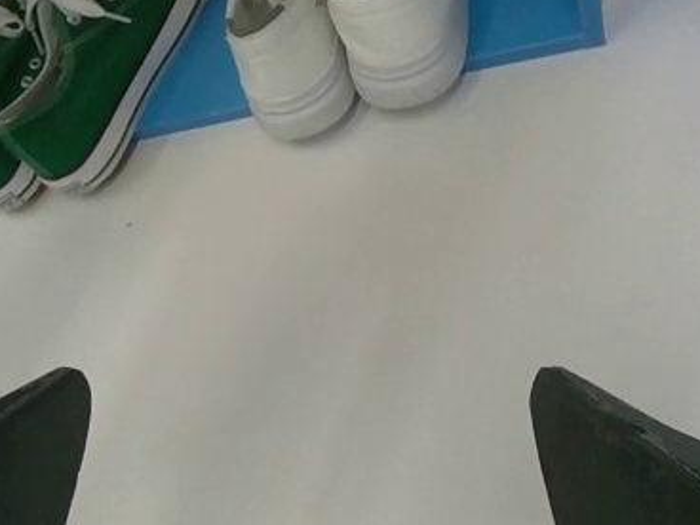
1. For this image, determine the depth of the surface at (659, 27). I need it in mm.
About 437 mm.
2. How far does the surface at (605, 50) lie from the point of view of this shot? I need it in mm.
About 443 mm.
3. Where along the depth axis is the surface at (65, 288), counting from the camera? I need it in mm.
About 512 mm.
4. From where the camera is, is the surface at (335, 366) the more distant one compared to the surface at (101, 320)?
No.
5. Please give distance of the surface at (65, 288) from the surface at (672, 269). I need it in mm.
About 384 mm.
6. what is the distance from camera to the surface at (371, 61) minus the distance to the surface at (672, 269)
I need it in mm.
About 61 mm.
